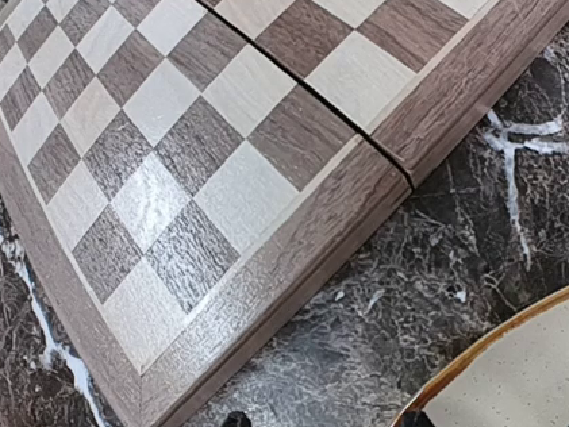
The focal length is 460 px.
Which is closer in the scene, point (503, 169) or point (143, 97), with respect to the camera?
point (503, 169)

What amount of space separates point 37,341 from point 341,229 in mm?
181

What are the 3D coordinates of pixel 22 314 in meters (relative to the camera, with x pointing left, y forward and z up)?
(0.148, 0.230, -0.057)

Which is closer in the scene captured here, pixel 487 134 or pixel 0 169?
pixel 487 134

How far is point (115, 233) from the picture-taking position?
182mm

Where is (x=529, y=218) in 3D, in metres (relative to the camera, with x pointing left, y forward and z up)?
(-0.087, 0.150, -0.002)

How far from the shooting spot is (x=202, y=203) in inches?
6.65

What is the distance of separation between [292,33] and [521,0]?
8.8 centimetres

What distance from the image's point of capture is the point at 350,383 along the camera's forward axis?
0.162 metres

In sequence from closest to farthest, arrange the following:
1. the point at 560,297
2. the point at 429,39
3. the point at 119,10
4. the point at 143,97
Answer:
the point at 560,297, the point at 429,39, the point at 143,97, the point at 119,10

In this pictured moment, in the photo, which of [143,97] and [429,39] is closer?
[429,39]

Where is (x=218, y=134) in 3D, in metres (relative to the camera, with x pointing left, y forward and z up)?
(0.025, 0.172, 0.030)

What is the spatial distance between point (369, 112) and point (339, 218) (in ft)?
0.122

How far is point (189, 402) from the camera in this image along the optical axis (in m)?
0.161

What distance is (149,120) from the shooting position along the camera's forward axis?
18.7 cm

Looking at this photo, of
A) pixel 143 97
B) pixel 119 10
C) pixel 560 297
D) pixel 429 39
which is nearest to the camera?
pixel 560 297

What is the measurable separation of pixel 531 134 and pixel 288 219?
9.6cm

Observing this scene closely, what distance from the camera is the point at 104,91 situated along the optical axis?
0.202 m

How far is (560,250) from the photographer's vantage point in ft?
0.471

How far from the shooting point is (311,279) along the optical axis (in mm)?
155

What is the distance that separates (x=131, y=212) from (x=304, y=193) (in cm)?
7.3

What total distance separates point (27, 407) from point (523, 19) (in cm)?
29.9

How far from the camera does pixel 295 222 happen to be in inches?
6.06
